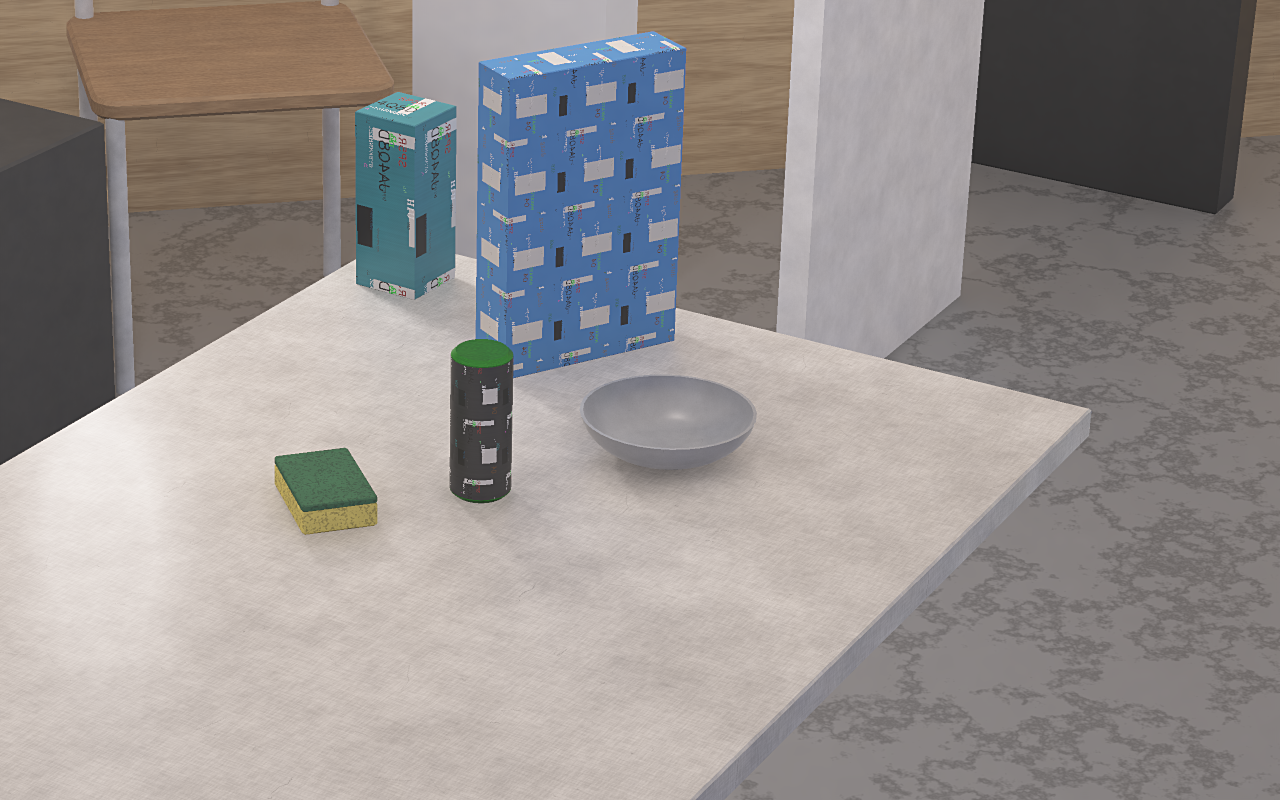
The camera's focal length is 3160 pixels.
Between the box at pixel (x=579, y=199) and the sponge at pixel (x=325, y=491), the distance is 0.42 m.
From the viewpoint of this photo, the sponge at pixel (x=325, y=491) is 2.65 m away.
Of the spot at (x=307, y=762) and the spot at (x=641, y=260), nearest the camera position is the spot at (x=307, y=762).
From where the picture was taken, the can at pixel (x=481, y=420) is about 2.67 m away.
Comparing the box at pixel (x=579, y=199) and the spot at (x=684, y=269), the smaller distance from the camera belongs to the box at pixel (x=579, y=199).
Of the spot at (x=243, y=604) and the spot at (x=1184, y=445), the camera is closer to the spot at (x=243, y=604).
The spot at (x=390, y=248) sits 3.09 m from the camera.
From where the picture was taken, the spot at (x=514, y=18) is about 4.78 m away.
